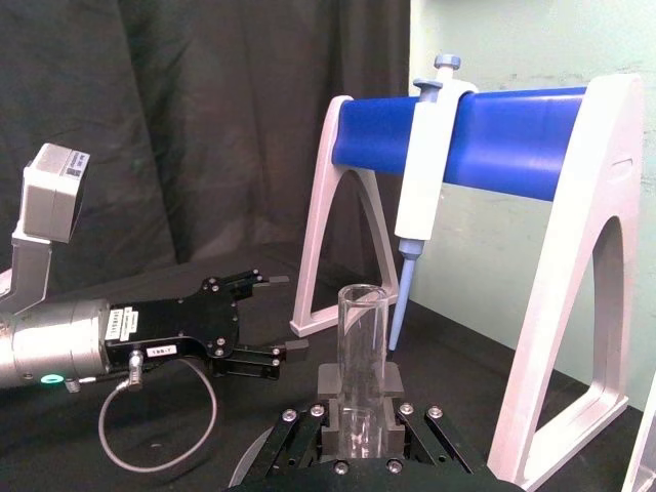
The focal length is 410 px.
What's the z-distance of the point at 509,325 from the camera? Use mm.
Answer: 808 mm
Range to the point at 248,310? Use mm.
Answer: 567 mm
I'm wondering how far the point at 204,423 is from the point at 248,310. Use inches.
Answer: 8 in
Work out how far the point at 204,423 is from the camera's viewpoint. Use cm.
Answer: 37 cm
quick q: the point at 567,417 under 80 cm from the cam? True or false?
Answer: True
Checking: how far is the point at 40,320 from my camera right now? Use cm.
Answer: 28 cm
